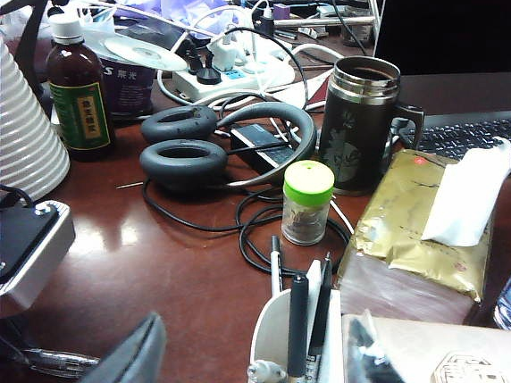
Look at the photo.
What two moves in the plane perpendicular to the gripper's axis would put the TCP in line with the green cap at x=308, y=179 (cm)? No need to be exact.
2 to the right, then 14 down

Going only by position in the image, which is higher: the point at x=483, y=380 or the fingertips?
the fingertips

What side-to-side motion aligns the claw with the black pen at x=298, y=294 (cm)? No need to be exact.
1 to the right

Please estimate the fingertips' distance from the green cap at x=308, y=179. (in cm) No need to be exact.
31

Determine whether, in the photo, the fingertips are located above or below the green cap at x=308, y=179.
below

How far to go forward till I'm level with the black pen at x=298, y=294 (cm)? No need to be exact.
10

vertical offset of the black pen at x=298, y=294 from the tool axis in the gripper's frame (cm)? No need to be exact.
10 down

